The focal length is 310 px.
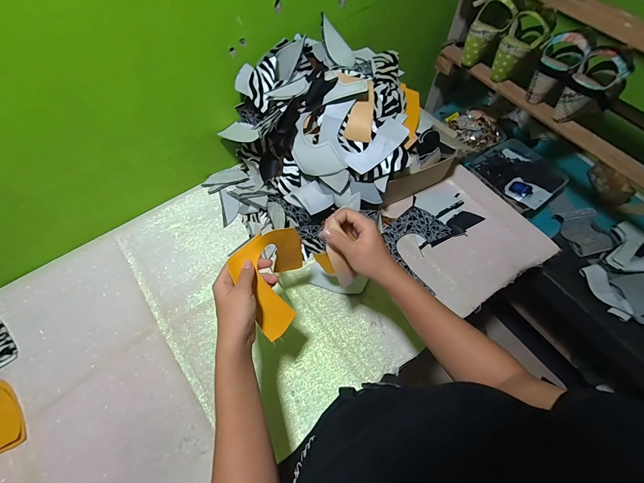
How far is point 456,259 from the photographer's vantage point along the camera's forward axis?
0.67m

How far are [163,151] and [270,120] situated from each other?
9.85 inches

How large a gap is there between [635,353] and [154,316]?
1051 millimetres

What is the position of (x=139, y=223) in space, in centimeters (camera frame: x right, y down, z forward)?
(-42.5, -4.2, 72.2)

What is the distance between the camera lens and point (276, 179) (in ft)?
2.25

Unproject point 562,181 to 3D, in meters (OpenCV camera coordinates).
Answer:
(0.660, -0.164, 0.850)

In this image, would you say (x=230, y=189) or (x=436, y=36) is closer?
(x=230, y=189)

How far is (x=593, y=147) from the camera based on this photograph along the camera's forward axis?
26.47 inches

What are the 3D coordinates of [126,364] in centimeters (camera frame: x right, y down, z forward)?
(-36.7, 23.1, 58.3)

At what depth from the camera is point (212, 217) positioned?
0.73 m

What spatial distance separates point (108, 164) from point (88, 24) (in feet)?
0.82

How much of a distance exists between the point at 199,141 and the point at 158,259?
0.895 feet

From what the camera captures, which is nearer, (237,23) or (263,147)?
(237,23)

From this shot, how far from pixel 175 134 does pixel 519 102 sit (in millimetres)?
792

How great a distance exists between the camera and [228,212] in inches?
28.70

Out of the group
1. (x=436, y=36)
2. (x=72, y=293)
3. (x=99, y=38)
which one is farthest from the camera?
(x=436, y=36)

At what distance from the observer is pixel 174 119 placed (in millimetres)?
618

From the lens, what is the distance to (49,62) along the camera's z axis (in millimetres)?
452

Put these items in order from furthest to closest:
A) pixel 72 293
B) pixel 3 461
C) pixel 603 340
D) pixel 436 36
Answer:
pixel 436 36, pixel 603 340, pixel 72 293, pixel 3 461

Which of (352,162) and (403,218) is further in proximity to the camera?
(403,218)

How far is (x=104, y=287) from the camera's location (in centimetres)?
65.0

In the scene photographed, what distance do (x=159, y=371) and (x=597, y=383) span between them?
4.223ft

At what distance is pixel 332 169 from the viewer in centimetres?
61.0
